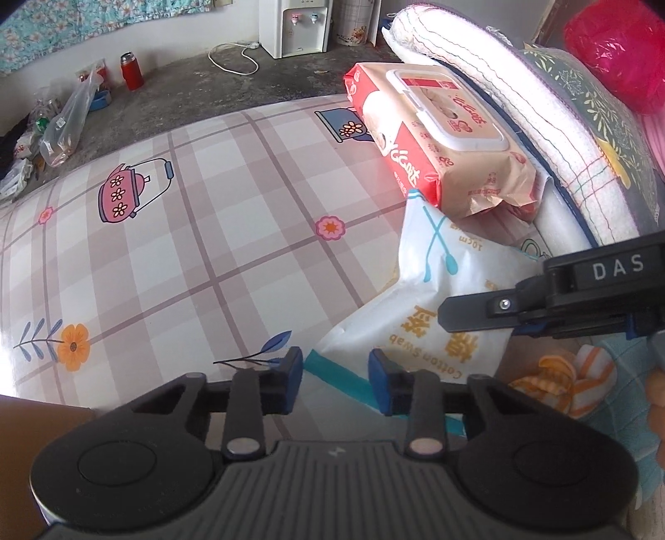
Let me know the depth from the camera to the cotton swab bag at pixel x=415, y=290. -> Around 6.3 in
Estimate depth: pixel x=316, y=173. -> Around 9.3 in
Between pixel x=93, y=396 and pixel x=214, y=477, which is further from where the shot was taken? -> Pixel x=93, y=396
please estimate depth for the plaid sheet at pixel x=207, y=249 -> Around 7.9 in
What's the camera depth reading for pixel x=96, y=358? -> Around 6.3 in
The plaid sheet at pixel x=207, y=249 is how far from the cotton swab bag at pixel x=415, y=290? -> Around 5.5 in
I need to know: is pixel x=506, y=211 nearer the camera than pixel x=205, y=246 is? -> No
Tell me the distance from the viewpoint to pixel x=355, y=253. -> Around 8.3 in
